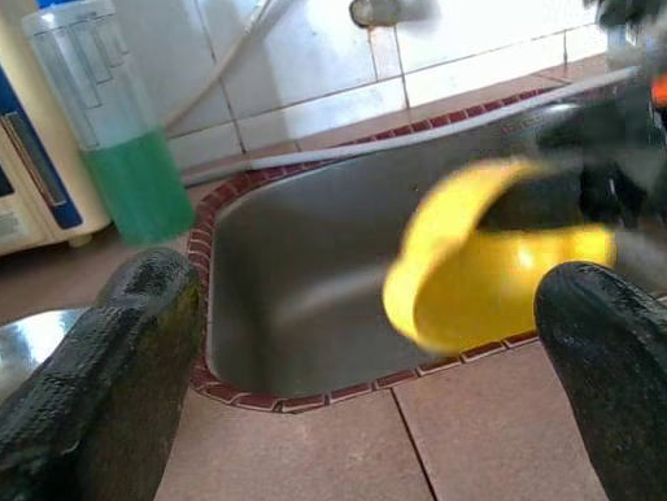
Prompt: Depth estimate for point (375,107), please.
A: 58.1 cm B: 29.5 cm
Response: A: 58.1 cm

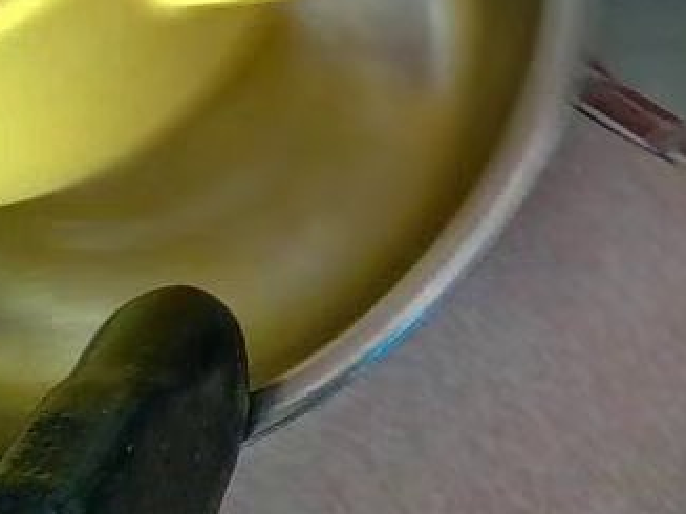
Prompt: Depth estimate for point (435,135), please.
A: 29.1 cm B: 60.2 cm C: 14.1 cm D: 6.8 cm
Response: C: 14.1 cm

